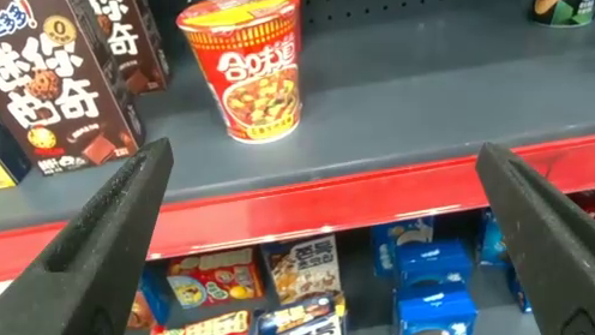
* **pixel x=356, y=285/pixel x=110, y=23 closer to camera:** pixel x=110, y=23
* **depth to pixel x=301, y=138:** 33.6 cm
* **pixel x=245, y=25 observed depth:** 26.6 cm
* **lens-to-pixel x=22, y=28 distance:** 27.5 cm
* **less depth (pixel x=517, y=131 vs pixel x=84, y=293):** pixel x=84, y=293
